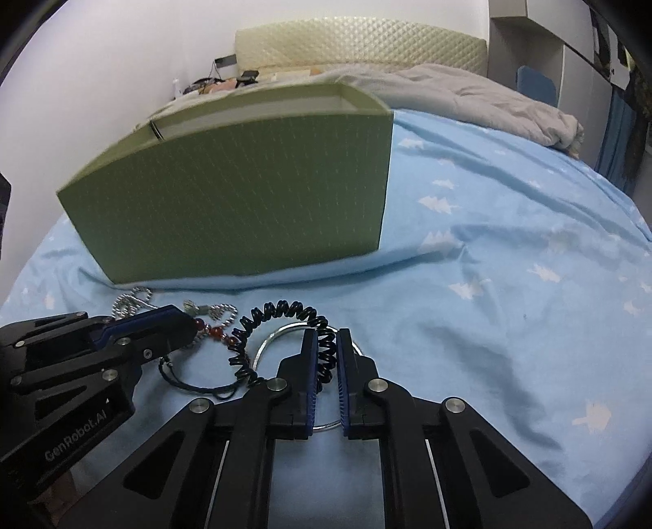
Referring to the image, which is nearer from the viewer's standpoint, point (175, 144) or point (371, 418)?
point (371, 418)

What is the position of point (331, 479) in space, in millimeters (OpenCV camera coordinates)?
(3, 96, 86)

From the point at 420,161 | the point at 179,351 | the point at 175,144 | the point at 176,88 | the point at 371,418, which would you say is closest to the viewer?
the point at 371,418

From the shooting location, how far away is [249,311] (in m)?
0.16

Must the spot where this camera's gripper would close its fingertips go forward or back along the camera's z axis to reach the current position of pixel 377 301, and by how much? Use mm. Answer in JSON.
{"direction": "forward", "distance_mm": 28}

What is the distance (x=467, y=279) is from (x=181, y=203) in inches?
7.84

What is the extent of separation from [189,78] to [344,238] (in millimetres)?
2151

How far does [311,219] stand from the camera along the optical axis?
0.15 metres

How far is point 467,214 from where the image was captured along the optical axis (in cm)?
21.9

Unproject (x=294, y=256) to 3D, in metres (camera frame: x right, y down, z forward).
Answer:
(-0.020, -0.010, 0.166)

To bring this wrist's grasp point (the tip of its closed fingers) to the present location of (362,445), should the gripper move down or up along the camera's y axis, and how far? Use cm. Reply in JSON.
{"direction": "down", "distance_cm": 4.8}

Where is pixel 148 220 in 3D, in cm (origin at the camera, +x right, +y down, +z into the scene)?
(-11.7, -3.4, 13.5)

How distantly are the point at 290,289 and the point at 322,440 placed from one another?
9.8 cm

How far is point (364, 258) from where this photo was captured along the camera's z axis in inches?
6.51

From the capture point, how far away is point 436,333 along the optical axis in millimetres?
136

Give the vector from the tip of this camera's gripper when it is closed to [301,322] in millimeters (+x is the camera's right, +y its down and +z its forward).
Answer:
(-15, -7, 17)

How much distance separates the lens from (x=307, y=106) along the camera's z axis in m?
0.24

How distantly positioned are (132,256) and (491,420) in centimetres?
26.3

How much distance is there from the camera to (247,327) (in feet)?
0.41

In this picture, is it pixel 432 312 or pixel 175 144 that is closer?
pixel 175 144

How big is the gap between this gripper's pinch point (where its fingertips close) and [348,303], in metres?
0.04

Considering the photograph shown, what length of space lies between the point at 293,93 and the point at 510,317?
0.29 meters

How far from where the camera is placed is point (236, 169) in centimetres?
12.1

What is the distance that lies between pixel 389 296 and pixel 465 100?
72.9 centimetres

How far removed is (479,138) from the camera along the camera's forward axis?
0.41 m

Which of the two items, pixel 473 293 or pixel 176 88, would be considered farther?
pixel 176 88

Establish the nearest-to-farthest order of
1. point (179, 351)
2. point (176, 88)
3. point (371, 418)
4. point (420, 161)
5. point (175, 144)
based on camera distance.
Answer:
point (371, 418) → point (175, 144) → point (179, 351) → point (420, 161) → point (176, 88)
